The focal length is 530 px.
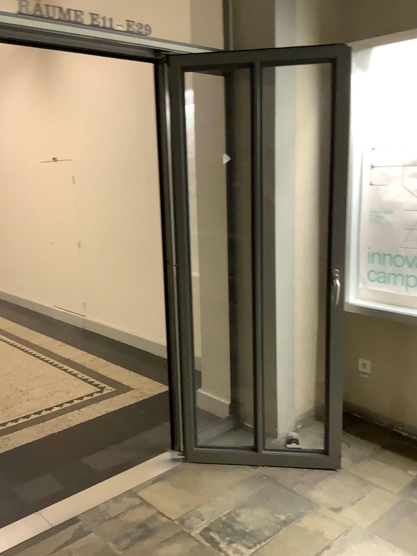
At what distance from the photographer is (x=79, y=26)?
233cm

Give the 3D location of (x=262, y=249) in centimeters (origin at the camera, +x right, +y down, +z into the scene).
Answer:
(28, -15, 279)

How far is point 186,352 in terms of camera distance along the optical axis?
3.09 meters

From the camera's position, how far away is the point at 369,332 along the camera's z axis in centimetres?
326

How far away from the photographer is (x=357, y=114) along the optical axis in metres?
3.01

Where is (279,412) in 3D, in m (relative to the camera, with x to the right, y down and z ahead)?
(0.42, 0.79, 3.14)

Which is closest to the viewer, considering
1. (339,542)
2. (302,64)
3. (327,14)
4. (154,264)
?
(339,542)

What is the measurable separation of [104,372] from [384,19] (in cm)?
315

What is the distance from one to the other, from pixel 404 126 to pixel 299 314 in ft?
3.82

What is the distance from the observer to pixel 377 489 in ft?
8.71

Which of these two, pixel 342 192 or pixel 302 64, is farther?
pixel 342 192

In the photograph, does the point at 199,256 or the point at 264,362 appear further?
the point at 199,256

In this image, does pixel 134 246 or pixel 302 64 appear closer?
pixel 302 64

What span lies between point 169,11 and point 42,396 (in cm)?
304

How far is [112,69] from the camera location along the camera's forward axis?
4.60 m

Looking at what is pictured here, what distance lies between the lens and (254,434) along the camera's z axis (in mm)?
2932

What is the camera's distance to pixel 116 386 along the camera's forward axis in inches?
159

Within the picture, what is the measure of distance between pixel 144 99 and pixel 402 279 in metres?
2.66

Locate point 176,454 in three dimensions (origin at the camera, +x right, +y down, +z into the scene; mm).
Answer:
(-178, 999, 3003)

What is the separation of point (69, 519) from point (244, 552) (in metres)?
0.82

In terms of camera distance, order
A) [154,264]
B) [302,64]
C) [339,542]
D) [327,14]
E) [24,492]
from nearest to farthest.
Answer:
[339,542] < [302,64] < [24,492] < [327,14] < [154,264]

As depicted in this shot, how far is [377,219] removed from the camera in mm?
3056

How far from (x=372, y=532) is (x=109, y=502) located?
1.22 meters
